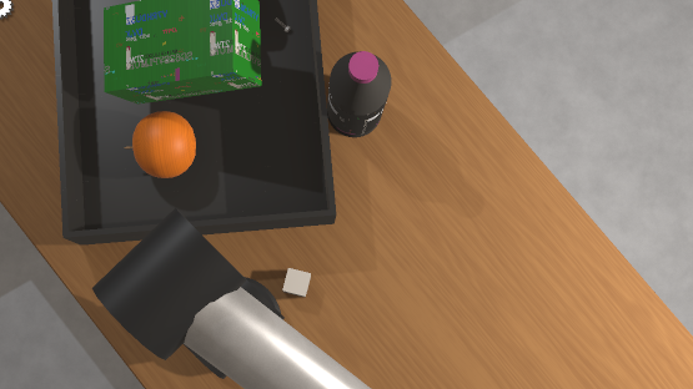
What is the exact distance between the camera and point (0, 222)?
5.610 ft

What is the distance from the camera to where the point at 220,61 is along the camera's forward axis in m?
0.88

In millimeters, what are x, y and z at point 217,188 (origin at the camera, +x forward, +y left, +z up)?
(1006, 153, 7)

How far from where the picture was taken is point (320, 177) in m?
1.01

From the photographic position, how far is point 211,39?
0.89 metres

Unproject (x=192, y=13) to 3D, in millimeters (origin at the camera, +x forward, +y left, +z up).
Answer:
(897, 162, 192)

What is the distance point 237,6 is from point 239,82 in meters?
0.08

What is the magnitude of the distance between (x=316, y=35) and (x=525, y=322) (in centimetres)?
41.2

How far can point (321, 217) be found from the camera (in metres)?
0.94

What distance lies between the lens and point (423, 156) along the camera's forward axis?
3.371ft

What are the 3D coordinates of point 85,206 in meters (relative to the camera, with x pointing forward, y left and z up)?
(0.995, 0.309, -0.014)

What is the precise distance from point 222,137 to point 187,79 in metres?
0.14

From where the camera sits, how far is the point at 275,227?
992 mm

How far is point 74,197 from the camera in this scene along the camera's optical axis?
0.95 m

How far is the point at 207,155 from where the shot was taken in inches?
39.85
